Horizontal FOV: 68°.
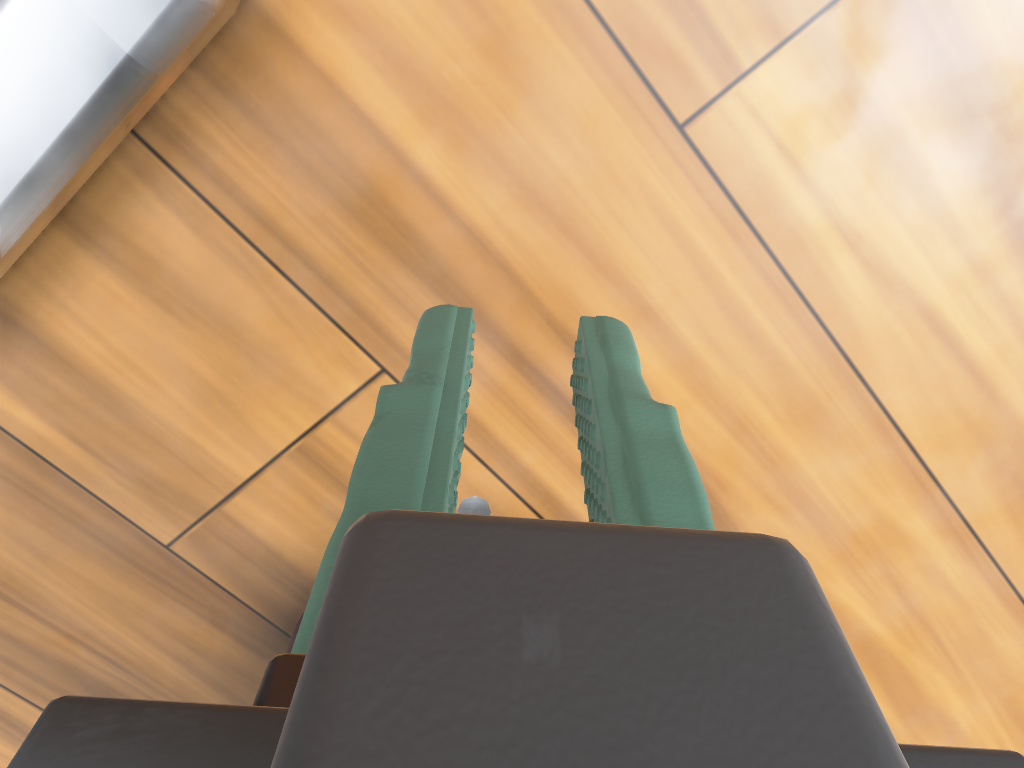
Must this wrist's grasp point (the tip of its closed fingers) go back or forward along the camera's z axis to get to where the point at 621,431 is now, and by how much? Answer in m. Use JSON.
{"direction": "back", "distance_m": 0.046}

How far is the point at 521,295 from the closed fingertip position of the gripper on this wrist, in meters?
0.115

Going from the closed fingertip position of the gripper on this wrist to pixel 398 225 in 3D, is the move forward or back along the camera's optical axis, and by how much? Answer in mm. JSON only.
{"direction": "forward", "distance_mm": 100}

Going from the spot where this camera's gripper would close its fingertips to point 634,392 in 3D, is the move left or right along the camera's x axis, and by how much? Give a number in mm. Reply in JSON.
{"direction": "right", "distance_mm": 19}

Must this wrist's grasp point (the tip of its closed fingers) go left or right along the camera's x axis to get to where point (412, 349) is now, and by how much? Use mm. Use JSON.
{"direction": "left", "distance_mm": 22}

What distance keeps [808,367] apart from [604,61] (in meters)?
0.140

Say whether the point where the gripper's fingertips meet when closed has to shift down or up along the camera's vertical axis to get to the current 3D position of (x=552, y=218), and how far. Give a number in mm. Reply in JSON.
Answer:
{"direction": "up", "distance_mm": 50}

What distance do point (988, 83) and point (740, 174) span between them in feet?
0.266

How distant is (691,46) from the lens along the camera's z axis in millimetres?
240

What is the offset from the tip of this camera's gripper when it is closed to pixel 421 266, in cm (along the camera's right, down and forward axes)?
(-3.6, -3.4, 10.7)

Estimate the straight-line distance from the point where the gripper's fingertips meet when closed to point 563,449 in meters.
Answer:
0.151

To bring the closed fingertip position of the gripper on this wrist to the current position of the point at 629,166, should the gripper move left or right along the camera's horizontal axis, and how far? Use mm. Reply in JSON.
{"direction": "right", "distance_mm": 37}

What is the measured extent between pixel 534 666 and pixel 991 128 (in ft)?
0.924

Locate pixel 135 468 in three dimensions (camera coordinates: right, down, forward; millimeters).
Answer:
(-160, 36, 320)

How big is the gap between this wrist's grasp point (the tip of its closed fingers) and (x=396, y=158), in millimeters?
120

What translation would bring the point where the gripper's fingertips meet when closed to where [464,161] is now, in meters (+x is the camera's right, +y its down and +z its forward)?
(-0.019, -0.067, 0.089)

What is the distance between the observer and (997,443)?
1.018 feet

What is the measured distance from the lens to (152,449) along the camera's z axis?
1.036 feet

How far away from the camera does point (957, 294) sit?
0.279 metres

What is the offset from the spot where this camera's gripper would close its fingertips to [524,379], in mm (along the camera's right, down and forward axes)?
(2, 7, 130)
